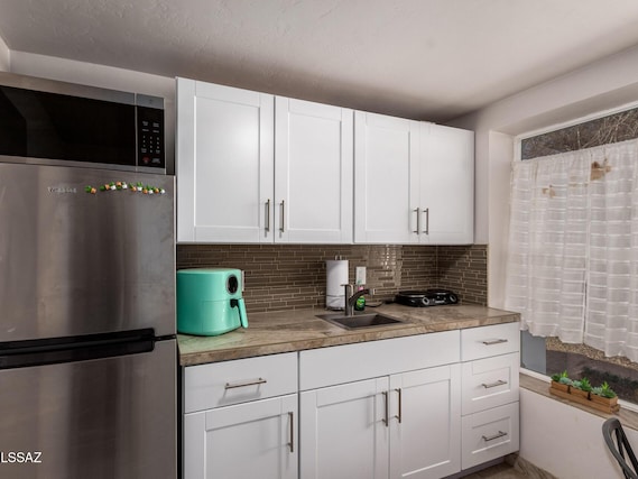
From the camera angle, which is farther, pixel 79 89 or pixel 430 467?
pixel 430 467

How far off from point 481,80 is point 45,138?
223 centimetres

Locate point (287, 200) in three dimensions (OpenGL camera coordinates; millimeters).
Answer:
(-179, 219, -2002)

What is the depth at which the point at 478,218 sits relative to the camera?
2.69m

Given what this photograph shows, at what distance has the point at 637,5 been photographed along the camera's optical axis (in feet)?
4.86

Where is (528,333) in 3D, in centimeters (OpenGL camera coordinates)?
(148, -67, -262)

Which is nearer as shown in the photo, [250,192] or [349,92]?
[250,192]

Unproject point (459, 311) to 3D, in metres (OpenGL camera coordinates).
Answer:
(0.93, -0.48, -2.45)

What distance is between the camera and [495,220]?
8.63 feet

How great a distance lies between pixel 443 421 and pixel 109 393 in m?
1.75

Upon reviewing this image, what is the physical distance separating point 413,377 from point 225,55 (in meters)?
1.96

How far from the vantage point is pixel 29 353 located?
114cm

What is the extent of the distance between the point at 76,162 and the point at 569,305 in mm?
2677

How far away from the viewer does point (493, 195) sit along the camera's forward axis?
2.61m

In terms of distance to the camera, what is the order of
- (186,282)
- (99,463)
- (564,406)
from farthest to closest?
(564,406)
(186,282)
(99,463)

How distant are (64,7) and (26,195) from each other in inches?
32.9

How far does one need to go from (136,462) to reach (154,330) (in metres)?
0.49

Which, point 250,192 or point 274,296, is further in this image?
point 274,296

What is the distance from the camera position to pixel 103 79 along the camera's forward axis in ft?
6.24

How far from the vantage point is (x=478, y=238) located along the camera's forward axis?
2.68m

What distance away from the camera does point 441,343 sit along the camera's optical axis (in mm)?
2091

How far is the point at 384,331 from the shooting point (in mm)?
1905

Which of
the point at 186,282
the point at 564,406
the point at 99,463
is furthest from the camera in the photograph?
the point at 564,406
